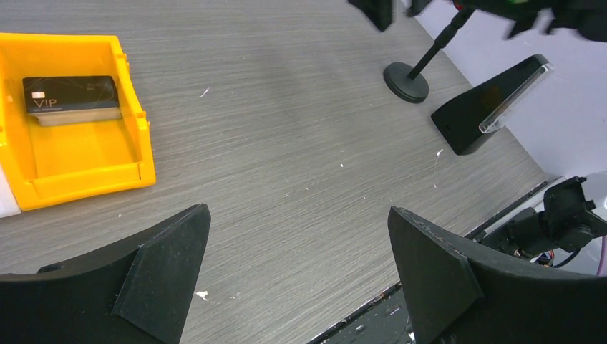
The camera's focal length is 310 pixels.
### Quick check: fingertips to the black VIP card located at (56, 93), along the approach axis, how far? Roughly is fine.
22 centimetres.

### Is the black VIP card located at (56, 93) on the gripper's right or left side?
Left.

